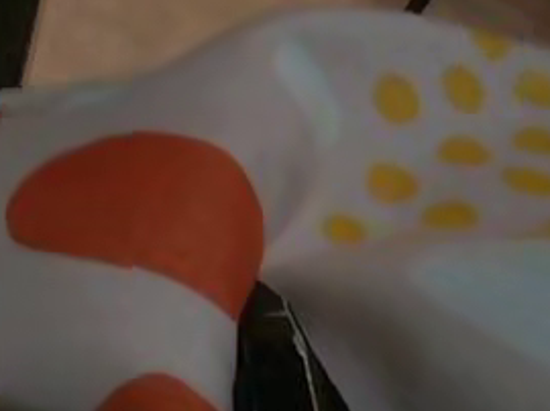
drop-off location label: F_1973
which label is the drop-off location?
F_1973
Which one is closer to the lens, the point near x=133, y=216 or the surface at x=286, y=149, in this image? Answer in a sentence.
Between the point near x=133, y=216 and the surface at x=286, y=149, the one that comes first in depth is the point near x=133, y=216.
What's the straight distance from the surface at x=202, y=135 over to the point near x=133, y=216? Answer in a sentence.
Between the surface at x=202, y=135 and the point near x=133, y=216, the distance is 19 millimeters.
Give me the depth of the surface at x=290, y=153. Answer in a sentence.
Relative to the camera, the surface at x=290, y=153 sits at a depth of 122 millimeters.
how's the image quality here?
It's dim and fairly blurry.
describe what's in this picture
A close-up of pale, smooth-looking material with big orange shapes and yellow spots, with a dark object poking in at the bottom.
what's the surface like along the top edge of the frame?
plain tan or light brown
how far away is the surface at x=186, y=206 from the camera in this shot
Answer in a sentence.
From the viewpoint of this photo, the surface at x=186, y=206 is 84 millimeters away.
